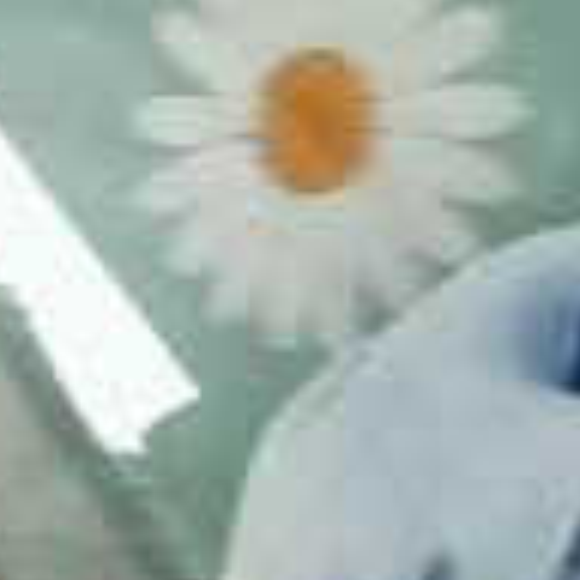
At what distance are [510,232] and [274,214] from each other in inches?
2.86

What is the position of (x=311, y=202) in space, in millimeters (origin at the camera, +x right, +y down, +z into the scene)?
(6, -24, 381)

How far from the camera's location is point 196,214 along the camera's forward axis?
403mm

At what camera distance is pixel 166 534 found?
409mm

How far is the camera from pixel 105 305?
42.2cm

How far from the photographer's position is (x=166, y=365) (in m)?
0.409

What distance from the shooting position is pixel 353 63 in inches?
14.72

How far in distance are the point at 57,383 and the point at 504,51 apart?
175mm

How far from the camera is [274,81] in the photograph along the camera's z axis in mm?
388

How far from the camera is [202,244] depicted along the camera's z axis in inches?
15.82

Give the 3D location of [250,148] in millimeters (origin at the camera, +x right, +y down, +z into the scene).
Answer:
(-11, -39, 393)

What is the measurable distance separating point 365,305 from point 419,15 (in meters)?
0.076

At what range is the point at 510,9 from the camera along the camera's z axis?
0.348 meters

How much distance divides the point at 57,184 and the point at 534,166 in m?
0.159

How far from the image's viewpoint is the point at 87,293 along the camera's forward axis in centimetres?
42.6

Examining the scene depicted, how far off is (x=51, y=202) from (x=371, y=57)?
11.9cm

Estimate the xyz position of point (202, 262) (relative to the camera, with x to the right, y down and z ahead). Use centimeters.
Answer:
(-2.5, -0.8, 40.2)
